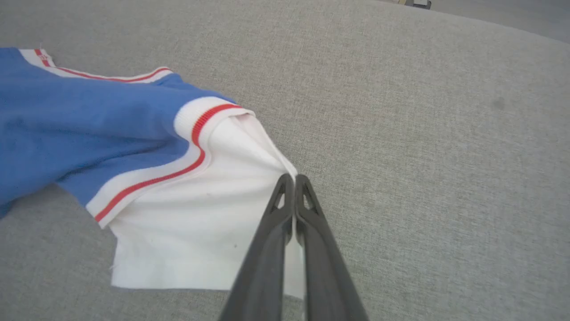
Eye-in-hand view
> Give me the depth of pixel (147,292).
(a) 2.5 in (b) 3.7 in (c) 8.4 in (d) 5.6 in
(d) 5.6 in
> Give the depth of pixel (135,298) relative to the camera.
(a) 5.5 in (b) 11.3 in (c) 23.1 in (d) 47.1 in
(a) 5.5 in
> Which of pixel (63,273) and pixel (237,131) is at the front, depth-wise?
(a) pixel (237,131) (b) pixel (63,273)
(a) pixel (237,131)
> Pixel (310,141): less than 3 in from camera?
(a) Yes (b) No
(b) No
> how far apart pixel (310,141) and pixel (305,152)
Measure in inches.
0.4 in
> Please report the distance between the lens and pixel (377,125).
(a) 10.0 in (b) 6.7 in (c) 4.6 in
(b) 6.7 in
